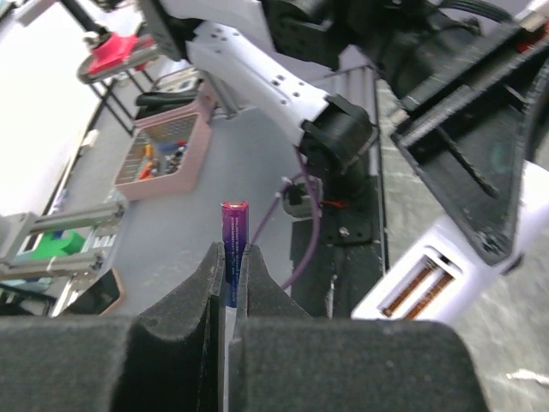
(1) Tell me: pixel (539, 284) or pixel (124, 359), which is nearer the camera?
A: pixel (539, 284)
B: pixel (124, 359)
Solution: B
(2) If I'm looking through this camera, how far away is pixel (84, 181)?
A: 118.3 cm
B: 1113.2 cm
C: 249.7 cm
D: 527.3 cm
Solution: C
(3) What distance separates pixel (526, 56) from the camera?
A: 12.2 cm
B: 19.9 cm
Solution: B
